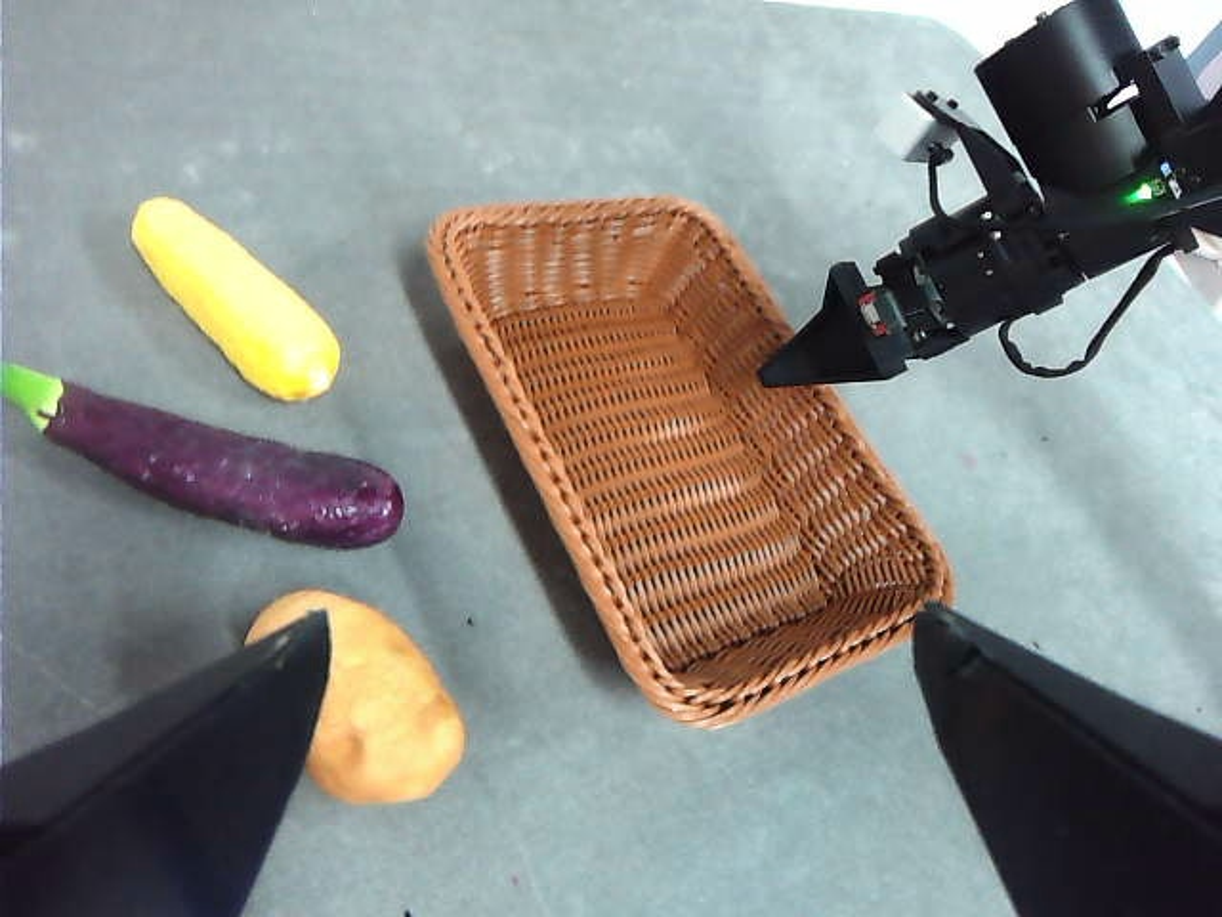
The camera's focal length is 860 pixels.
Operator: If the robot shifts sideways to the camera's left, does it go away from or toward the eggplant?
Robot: toward
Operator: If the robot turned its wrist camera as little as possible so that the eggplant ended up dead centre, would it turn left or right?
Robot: left
